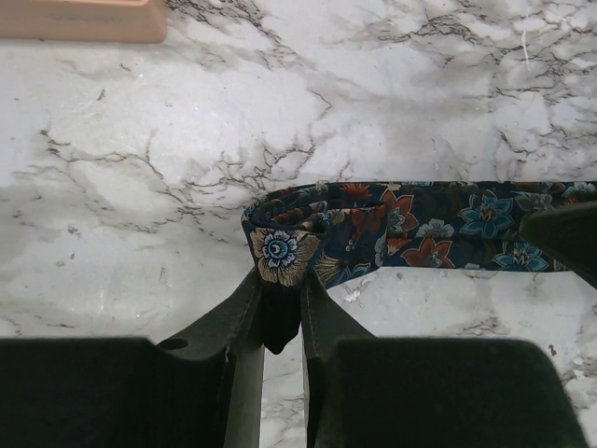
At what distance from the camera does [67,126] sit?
0.639 ft

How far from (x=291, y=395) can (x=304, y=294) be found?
15.0cm

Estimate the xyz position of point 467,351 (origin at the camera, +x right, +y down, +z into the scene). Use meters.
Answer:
(0.015, 0.011, 0.033)

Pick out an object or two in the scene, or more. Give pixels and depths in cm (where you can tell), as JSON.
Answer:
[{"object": "tie", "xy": [438, 229]}, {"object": "organiser", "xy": [84, 19], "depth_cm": 16.7}, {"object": "table", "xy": [187, 139], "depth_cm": 20.7}]

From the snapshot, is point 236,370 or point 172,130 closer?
point 236,370

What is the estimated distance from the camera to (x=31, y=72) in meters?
0.189

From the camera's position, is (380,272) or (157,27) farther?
(380,272)

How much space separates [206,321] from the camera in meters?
0.090

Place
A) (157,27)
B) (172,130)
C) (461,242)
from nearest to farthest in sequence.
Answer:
(157,27), (172,130), (461,242)

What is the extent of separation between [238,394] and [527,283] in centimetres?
25.6

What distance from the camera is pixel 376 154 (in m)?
0.228

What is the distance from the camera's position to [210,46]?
204 mm

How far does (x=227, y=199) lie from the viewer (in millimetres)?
214

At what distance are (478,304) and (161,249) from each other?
21.2cm

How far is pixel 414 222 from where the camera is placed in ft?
0.730

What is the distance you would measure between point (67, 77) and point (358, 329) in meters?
0.203

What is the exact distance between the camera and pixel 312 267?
0.133 metres

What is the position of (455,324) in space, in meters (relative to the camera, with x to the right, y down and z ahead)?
(0.106, 0.066, 0.251)
